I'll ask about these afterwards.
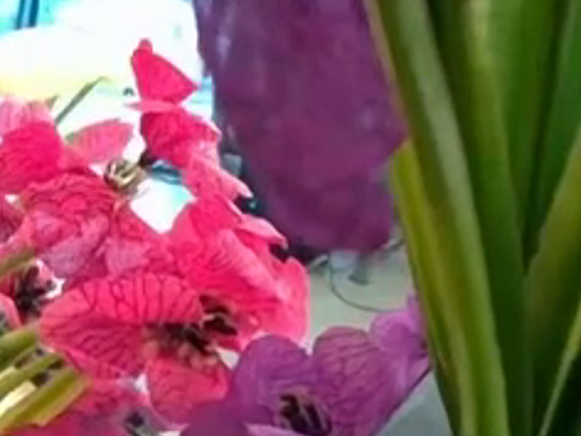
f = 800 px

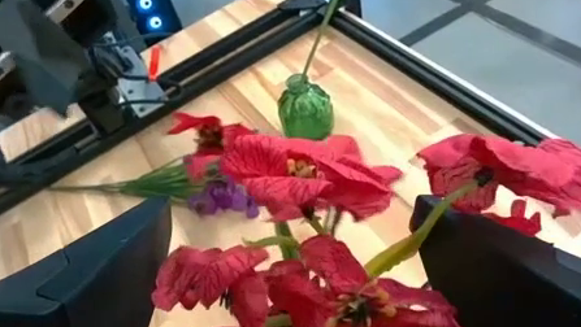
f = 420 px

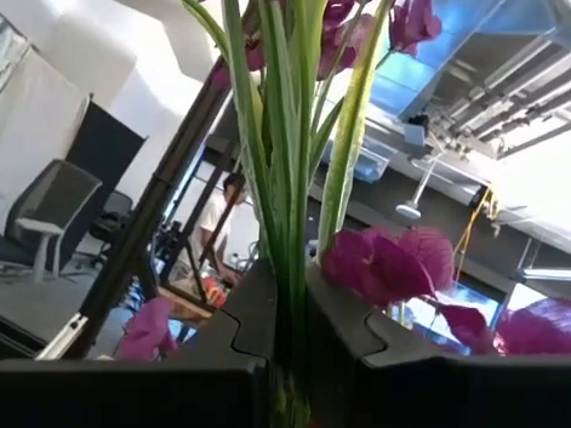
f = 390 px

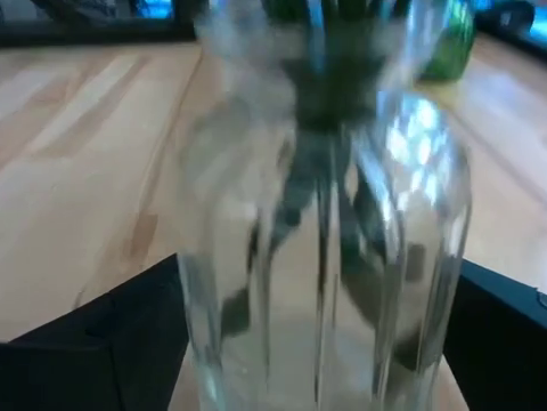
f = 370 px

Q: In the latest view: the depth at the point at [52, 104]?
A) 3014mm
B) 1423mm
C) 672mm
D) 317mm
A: D
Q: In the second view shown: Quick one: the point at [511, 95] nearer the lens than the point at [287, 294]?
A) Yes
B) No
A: B
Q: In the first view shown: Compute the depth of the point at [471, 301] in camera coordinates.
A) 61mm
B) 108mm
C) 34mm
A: A
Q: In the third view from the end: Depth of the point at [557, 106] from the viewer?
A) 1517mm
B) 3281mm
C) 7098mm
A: A
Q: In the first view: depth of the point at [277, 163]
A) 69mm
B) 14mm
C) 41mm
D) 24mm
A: A
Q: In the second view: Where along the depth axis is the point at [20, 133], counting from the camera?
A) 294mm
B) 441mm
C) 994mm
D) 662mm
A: D
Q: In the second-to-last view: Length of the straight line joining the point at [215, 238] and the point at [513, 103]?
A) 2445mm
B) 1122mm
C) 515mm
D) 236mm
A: A
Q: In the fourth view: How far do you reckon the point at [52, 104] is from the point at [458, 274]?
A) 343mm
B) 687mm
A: A
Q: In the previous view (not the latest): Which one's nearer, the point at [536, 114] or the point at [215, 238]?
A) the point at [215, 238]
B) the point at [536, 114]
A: A
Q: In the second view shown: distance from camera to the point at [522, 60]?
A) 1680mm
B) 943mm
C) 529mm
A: A
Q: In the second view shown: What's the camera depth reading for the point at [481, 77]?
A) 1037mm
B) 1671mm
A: B
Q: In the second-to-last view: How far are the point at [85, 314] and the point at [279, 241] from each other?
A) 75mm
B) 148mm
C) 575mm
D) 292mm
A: C
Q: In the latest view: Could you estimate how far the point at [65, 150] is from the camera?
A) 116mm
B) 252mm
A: B
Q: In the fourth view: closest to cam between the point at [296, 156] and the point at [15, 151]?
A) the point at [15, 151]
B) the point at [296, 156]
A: B
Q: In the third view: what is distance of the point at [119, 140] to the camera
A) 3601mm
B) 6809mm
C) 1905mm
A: A
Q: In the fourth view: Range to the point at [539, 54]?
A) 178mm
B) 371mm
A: B
